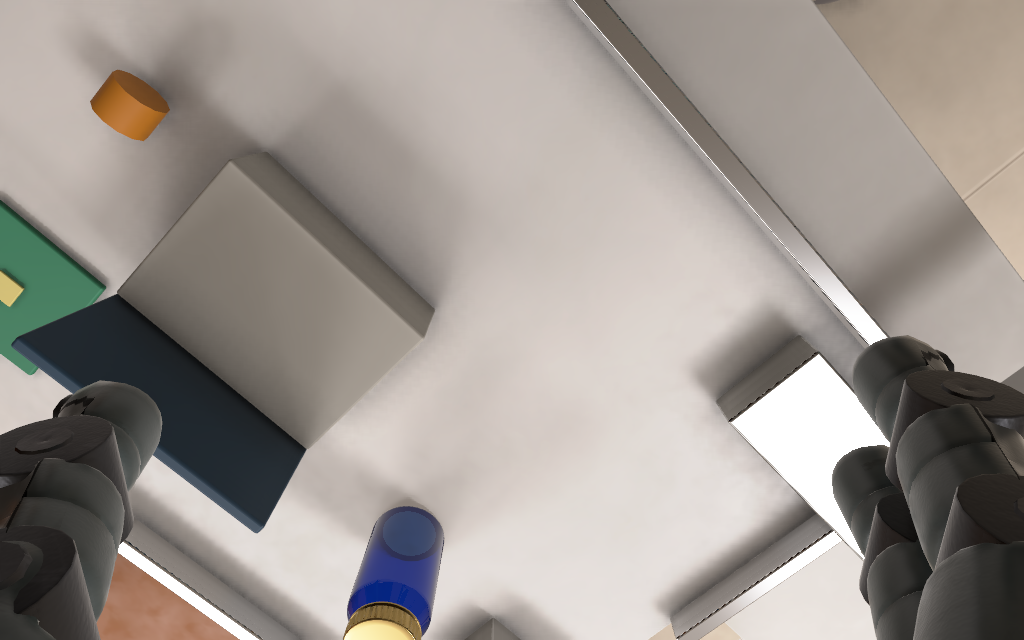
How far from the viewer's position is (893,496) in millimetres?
111

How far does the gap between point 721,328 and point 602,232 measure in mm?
116

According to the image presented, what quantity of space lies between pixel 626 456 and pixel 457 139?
275 mm

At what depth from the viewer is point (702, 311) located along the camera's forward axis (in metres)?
0.48

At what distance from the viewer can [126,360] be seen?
37.9cm

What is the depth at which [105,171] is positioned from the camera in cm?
45.0

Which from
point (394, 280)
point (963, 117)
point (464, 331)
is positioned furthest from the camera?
point (963, 117)

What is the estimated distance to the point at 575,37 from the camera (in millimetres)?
418

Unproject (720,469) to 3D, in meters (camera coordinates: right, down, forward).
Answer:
(0.167, 0.120, 0.521)

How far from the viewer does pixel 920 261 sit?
54.5 centimetres

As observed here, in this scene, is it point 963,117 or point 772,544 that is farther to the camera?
point 963,117

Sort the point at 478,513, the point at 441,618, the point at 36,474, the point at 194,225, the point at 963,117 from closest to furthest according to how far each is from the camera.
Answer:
the point at 36,474
the point at 194,225
the point at 478,513
the point at 441,618
the point at 963,117

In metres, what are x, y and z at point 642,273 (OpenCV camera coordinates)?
(0.094, -0.034, 0.469)

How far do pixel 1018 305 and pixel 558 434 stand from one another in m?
0.41

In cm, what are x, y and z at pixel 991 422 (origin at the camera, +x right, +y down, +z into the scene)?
(6.6, 1.4, 9.0)

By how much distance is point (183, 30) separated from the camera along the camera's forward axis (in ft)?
1.38

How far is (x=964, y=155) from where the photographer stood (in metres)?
1.31

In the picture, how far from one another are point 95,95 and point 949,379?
46.0 cm

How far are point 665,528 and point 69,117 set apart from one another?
0.54 meters

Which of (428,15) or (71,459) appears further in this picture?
(428,15)

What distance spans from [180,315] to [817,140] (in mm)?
486

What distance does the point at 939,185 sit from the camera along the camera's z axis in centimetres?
52.5

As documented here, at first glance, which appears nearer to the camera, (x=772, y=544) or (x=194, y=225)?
(x=194, y=225)
